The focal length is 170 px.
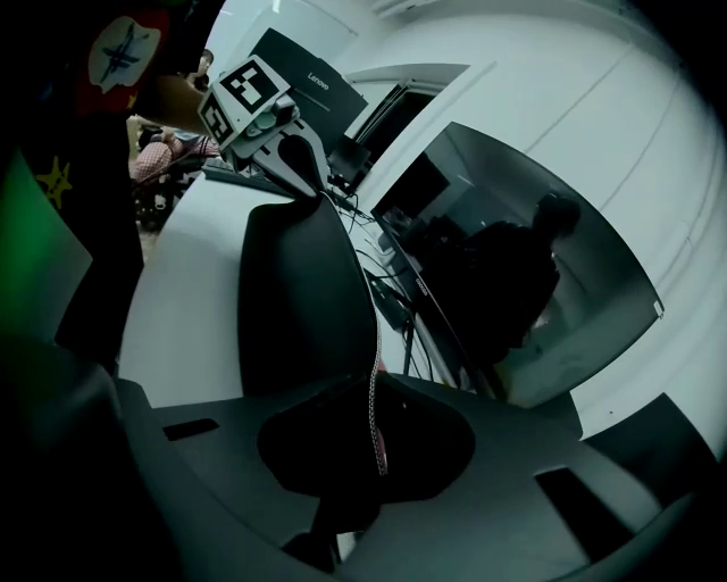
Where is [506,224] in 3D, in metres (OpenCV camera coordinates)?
(0.249, -0.119, 0.256)

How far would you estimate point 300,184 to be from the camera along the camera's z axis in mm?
195

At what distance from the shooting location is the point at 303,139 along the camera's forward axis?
0.587 ft

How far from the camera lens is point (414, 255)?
397mm

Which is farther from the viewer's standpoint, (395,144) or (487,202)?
(395,144)

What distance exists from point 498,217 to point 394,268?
348 mm

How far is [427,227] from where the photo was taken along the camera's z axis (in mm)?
378

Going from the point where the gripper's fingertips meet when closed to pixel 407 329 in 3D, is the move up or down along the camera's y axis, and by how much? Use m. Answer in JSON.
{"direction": "down", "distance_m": 0.046}

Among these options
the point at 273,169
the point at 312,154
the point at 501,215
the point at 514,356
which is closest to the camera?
the point at 273,169

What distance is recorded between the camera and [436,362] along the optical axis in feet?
1.364

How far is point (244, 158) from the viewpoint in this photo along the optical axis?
0.140 m

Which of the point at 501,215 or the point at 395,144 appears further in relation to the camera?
the point at 395,144

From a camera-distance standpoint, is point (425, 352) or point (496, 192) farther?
point (425, 352)

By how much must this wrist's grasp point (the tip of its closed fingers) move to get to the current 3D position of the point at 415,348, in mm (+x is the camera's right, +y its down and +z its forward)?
(115, 90, 291)

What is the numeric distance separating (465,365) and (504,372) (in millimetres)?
74

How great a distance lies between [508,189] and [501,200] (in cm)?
2.9

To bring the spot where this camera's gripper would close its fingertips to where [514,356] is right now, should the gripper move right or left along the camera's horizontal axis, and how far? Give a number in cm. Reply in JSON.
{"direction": "right", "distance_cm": 24.7}

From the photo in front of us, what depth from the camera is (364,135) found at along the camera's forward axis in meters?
1.287

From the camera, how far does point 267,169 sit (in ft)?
0.538

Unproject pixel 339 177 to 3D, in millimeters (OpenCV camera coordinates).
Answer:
(-159, -563, 772)

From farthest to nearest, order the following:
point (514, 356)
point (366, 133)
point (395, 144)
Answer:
1. point (366, 133)
2. point (395, 144)
3. point (514, 356)

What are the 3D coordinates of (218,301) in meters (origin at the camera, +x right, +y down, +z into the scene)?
(-0.208, 0.017, 0.190)

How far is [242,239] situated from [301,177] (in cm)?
17.8

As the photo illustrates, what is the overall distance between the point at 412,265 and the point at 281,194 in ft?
1.467

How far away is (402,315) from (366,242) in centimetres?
32.1

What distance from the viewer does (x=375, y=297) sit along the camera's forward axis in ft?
1.344

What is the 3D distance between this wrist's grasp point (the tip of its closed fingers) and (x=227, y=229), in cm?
35.4
